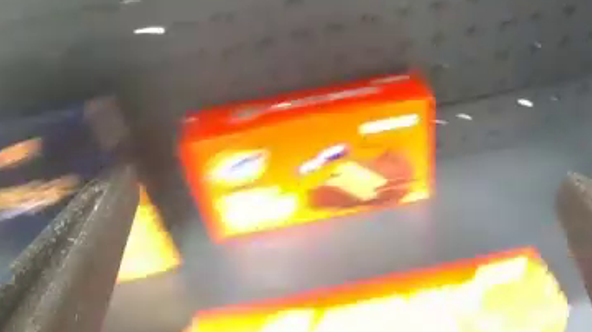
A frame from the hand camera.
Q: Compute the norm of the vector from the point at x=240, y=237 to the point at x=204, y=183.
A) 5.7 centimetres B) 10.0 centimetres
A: A) 5.7 centimetres
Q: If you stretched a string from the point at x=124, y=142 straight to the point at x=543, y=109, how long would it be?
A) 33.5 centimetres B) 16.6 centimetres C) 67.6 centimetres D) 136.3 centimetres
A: A) 33.5 centimetres
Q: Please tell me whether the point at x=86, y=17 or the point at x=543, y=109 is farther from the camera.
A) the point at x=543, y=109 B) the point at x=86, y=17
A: A) the point at x=543, y=109
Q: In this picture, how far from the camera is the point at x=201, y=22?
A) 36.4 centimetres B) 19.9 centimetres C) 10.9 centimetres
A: A) 36.4 centimetres
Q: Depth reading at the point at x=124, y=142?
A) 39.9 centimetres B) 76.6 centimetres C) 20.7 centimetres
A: A) 39.9 centimetres
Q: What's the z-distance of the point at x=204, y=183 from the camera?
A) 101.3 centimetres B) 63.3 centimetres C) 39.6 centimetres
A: C) 39.6 centimetres
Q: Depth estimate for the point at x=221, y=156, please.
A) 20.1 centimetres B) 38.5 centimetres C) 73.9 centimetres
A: B) 38.5 centimetres
